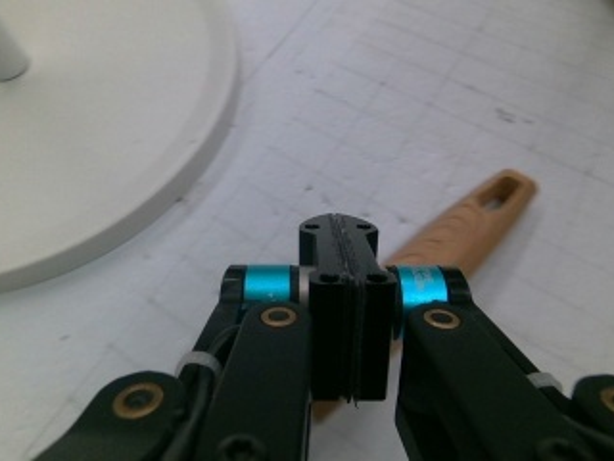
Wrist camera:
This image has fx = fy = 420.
distance from camera to the wooden-handled utensil @ column 463, row 225: 15.0 centimeters
depth to the surface at column 382, row 156: 17.7 centimeters
farther object (the surface at column 29, row 139 | the surface at column 344, row 423): the surface at column 29, row 139
distant one of the surface at column 18, row 145, the surface at column 369, row 64: the surface at column 369, row 64
the surface at column 29, row 48 depth: 18.9 centimeters
the surface at column 52, row 233 distance from lens: 14.7 centimeters
